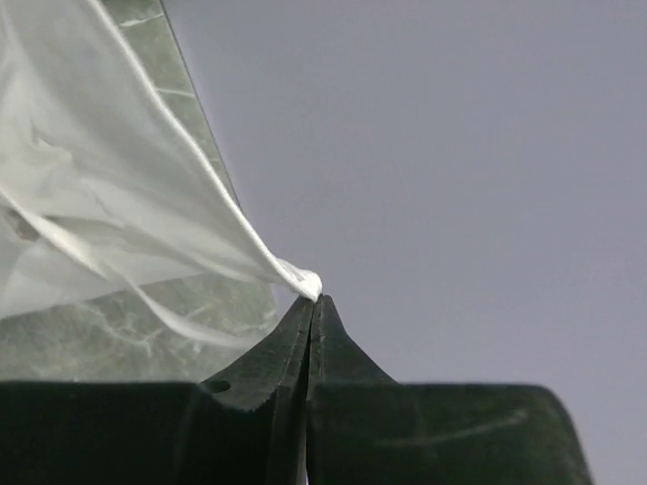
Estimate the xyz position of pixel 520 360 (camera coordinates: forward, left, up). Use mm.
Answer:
(471, -214, -128)

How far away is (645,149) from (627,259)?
97 millimetres

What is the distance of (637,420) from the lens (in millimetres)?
431

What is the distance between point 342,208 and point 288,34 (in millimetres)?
192

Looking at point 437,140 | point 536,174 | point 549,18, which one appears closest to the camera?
point 549,18

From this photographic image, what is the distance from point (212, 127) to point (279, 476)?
0.541 meters

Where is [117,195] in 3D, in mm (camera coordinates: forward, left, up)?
(191, 89, 21)

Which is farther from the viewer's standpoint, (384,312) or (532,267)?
(384,312)

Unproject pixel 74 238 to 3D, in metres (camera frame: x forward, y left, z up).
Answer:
(0.193, 0.109, 0.002)

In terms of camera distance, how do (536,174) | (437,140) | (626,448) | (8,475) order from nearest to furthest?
(8,475) → (536,174) → (437,140) → (626,448)

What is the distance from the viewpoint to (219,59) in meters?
0.511

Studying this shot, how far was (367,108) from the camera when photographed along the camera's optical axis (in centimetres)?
44.2

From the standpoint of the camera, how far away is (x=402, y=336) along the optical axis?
54.5 centimetres

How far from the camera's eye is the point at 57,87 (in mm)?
185

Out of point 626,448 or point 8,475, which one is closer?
point 8,475

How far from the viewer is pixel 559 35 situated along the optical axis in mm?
333

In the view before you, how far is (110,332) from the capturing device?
43.6 centimetres

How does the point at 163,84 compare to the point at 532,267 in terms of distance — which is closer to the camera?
the point at 532,267

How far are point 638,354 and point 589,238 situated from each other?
126mm

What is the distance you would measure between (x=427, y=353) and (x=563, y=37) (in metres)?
0.361

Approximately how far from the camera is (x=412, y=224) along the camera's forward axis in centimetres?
47.0

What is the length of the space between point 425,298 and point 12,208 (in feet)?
1.345

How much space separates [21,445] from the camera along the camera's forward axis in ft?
0.102
